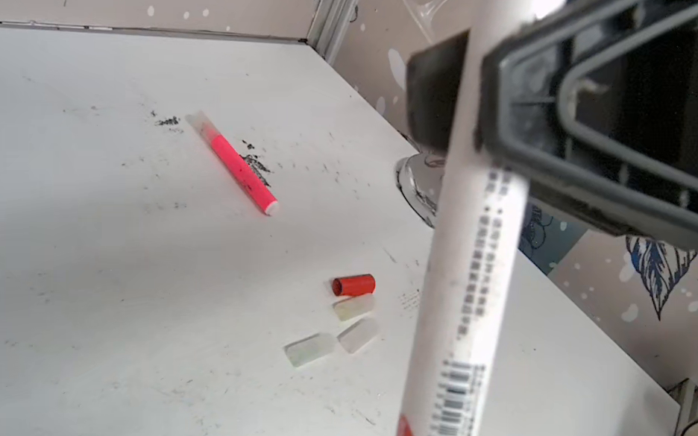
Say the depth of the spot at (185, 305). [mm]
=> 370mm
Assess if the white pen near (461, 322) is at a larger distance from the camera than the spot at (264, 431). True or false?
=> false
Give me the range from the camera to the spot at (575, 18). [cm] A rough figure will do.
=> 8cm
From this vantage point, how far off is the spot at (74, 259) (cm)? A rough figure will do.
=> 36cm
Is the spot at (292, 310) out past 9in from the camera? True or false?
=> true
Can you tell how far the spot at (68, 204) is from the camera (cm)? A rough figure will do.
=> 39cm
